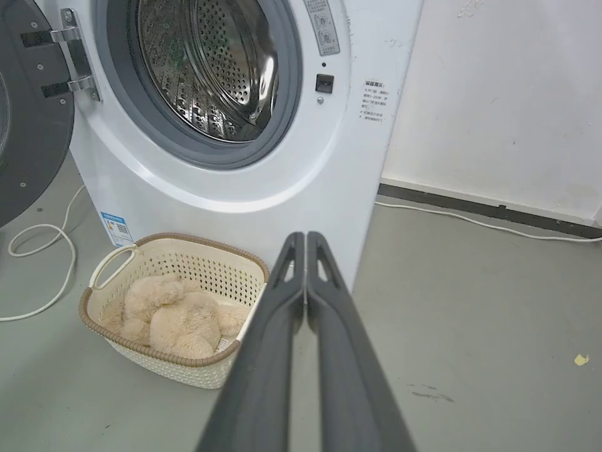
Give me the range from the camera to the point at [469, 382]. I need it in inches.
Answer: 23.4 in
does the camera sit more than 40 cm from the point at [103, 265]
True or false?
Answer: true
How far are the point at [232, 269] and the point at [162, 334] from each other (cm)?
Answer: 17.7 cm
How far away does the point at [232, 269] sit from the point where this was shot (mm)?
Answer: 639 mm
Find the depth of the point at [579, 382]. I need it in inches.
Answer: 23.4 in
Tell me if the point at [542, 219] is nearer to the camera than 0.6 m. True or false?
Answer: false
